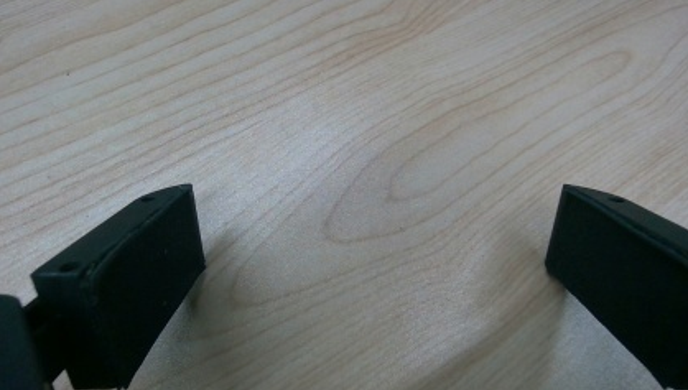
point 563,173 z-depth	5in
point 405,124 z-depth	5in
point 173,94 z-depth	5in
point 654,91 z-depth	5in
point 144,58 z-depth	5in
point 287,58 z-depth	5in
